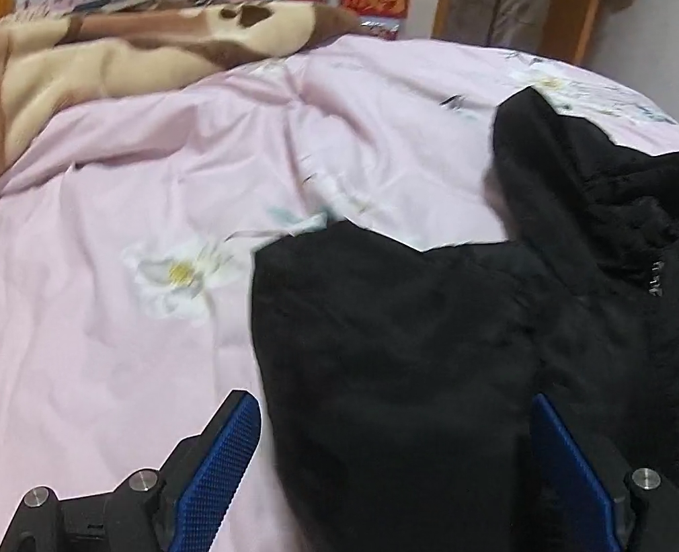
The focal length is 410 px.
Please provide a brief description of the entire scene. A black garment with a zip lies on a bed covered with pale pink bedding decorated with white flowers. A tan and brown blanket is at the upper left, and some household items are partly visible in the background. The two fingers of a gripper appear at the lower edge of the view.
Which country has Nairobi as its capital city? Nairobi is the capital city of Kenya.
Say the depth of the black padded jacket located at column 604, row 296. In centimetres, please. 27.0 centimeters
What is the distance between the camera and the pink bed cover located at column 99, row 349, in centimetres? 26.7 centimeters
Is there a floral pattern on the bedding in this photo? Yes, there is.
distance camera the surface at column 88, row 109
In centimetres, please. 45.6 centimeters
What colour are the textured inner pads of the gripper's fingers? The textured inner pads of the gripper's fingers are blue.
